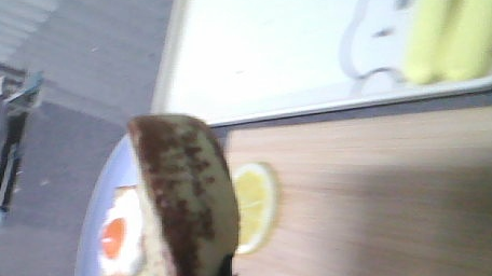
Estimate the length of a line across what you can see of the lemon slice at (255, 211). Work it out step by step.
Actual span ~ 5.4 cm
Edges: (253, 163), (258, 247)
Apparent span = sqrt((258 - 253)**2 + (247 - 163)**2) = 84 px
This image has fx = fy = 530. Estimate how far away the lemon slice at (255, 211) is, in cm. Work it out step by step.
Distance from the camera = focal length * actual span / apparent span = 530 * 5.4 / 84 = 34.1 cm
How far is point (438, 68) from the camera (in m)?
0.244
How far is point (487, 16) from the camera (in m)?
0.231
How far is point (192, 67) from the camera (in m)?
0.503
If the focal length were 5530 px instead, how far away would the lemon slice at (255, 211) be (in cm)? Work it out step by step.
Distance from the camera = focal length * actual span / apparent span = 5530 * 5.4 / 84 = 355.5 cm
